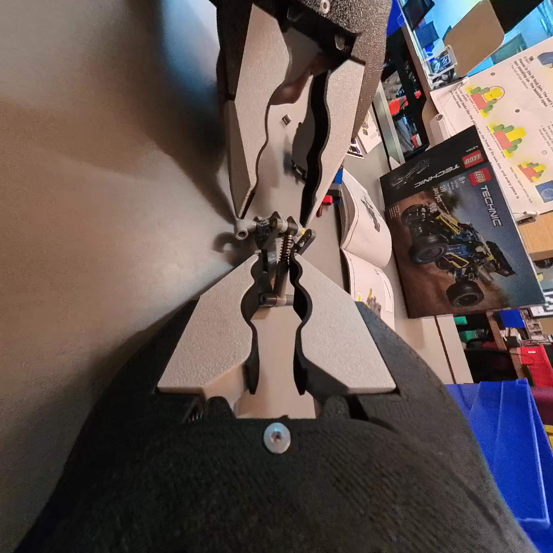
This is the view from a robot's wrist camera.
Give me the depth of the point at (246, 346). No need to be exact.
7 centimetres
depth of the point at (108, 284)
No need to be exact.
10 centimetres
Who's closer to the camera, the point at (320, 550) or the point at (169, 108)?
The point at (320, 550)
